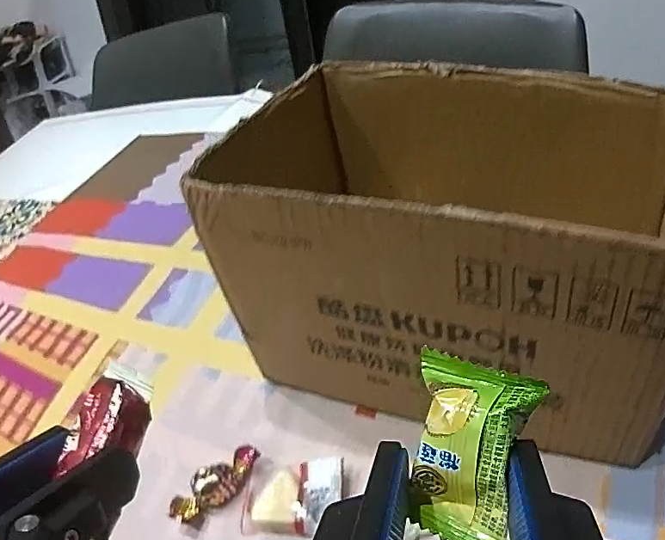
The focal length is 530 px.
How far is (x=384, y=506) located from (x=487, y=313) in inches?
4.90

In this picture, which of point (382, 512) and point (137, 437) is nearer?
point (382, 512)

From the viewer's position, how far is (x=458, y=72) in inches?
11.42

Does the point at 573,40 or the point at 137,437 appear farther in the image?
the point at 573,40

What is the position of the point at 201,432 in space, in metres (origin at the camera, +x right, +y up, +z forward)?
(-0.086, -0.099, 0.320)

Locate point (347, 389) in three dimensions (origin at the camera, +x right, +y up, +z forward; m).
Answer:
(0.008, -0.067, 0.295)

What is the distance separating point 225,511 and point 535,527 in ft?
0.778

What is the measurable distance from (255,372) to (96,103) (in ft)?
3.003

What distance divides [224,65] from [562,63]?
58.2 centimetres

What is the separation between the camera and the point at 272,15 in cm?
165.2

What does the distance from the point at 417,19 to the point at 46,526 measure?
2.352 feet

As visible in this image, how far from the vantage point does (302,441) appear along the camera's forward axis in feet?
0.976

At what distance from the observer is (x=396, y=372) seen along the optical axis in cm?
25.9

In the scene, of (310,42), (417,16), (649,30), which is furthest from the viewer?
(310,42)

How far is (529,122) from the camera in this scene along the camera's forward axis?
286 millimetres

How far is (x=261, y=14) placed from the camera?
1.662 m

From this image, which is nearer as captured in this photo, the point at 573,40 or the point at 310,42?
the point at 573,40

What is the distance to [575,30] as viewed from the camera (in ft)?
1.879

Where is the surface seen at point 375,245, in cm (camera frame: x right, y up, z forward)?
(1.6, 0.9, 20.4)

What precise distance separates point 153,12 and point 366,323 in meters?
2.029

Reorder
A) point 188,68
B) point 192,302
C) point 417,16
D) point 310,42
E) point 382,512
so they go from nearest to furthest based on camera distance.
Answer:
point 382,512, point 192,302, point 417,16, point 188,68, point 310,42

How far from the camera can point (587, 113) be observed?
26.3 cm

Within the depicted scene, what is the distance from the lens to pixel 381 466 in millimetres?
103
